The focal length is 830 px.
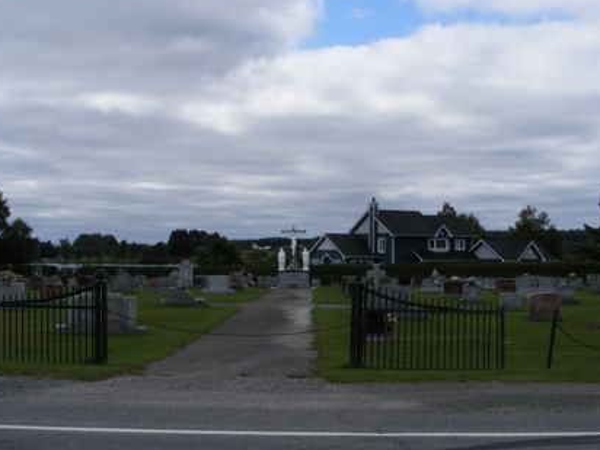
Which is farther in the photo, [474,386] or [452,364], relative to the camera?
[452,364]

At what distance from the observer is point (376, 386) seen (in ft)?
38.6

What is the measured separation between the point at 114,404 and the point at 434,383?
4766mm

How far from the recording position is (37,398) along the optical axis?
10268 millimetres

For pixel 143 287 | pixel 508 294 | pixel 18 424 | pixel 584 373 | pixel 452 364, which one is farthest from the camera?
pixel 143 287

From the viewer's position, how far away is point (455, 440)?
25.6 feet

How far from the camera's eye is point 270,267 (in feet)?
245

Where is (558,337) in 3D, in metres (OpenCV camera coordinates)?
(6.92, 3.01, 22.43)

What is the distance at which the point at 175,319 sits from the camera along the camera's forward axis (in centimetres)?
2712

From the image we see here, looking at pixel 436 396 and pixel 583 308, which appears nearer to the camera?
pixel 436 396

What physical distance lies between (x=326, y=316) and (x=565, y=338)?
919 centimetres

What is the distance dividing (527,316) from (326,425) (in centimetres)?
2204

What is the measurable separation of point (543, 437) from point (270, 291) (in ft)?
142

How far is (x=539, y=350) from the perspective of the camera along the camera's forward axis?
18903 mm

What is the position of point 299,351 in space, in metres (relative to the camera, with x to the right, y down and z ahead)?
(-0.02, 2.71, 17.77)

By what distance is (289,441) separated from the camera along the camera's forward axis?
7606 millimetres

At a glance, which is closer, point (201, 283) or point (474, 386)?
point (474, 386)

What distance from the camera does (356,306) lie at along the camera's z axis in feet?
45.2

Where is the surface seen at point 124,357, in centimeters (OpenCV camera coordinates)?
(-345, 261, 1622)

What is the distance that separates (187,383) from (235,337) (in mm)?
8744

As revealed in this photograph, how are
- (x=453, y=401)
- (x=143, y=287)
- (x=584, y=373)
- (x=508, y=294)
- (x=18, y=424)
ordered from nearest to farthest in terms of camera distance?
(x=18, y=424)
(x=453, y=401)
(x=584, y=373)
(x=508, y=294)
(x=143, y=287)

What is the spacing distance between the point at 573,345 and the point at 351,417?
12.6m

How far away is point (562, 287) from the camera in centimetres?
4057
